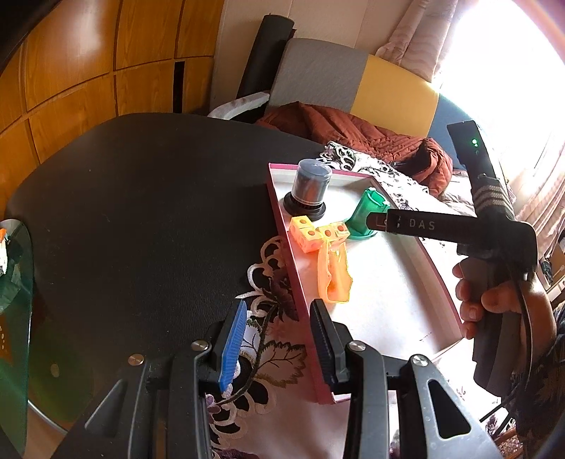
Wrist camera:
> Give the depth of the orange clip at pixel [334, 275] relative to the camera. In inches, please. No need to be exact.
8 inches
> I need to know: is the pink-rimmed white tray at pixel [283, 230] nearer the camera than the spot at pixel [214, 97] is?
yes
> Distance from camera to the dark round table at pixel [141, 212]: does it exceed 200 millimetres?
yes
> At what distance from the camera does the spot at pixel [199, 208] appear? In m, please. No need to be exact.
0.26 metres
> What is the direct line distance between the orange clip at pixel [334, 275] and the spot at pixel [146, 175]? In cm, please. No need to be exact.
31 centimetres
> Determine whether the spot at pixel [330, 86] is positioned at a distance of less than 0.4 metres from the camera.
no
